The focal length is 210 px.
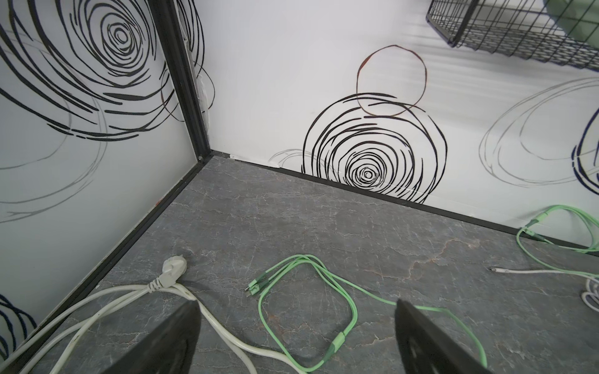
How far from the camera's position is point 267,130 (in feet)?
1.68

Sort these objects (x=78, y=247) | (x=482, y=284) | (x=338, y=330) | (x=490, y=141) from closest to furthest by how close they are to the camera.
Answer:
(x=338, y=330) < (x=78, y=247) < (x=482, y=284) < (x=490, y=141)

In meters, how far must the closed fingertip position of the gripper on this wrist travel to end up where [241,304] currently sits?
0.25

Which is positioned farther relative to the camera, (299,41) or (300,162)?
(300,162)

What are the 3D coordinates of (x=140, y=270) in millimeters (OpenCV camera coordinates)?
(-247, 118, 329)

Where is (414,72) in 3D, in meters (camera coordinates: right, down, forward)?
(0.203, -0.192, 0.364)

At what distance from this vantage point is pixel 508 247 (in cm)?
41.6

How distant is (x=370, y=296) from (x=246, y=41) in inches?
19.19

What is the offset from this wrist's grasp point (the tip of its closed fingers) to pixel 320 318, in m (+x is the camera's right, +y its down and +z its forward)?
(0.034, 0.125, 0.211)

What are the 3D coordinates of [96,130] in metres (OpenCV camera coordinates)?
(-0.317, -0.088, 0.329)

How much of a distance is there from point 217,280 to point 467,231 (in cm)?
49.4

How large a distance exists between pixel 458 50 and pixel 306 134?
11.69 inches

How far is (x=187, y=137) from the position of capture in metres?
0.52

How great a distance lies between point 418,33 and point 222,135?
1.511ft

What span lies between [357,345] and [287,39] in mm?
482

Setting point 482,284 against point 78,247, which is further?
point 482,284

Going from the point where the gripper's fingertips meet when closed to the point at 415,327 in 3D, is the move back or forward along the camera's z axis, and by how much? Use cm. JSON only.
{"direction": "back", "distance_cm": 1.7}

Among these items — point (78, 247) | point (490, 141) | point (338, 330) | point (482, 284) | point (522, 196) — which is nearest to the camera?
point (338, 330)

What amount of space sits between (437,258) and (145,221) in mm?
587

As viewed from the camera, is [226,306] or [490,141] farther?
[490,141]

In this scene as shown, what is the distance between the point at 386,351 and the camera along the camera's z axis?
285mm

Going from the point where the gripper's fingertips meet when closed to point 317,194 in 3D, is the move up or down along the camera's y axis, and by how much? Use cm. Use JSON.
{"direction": "up", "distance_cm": 4.2}

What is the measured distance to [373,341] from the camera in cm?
29.2

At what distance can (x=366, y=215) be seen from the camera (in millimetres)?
442

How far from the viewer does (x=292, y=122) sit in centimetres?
48.3

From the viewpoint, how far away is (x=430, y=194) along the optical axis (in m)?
0.49

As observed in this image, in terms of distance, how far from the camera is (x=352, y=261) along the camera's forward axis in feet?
1.21
